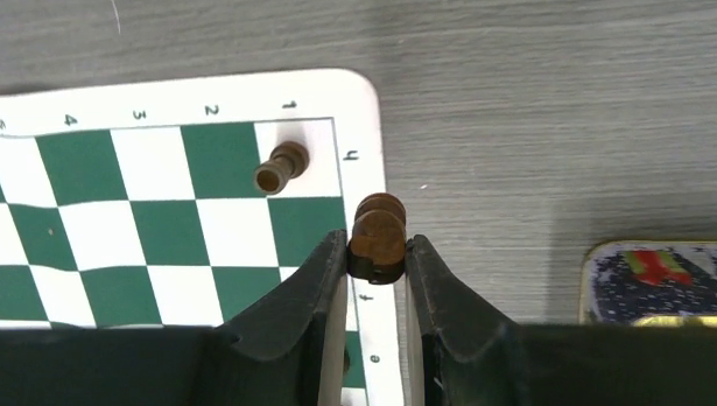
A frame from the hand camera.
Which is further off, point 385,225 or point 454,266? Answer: point 454,266
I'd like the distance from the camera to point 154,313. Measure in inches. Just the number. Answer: 11.2
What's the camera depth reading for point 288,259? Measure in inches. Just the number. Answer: 10.0
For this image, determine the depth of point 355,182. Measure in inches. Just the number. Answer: 9.2
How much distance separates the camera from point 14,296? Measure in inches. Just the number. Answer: 11.8
